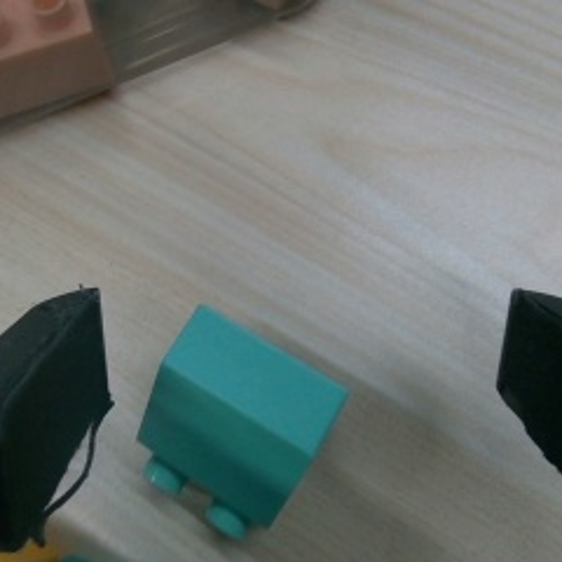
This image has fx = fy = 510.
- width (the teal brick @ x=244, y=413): 0.033 m
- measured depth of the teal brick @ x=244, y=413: 0.095 m
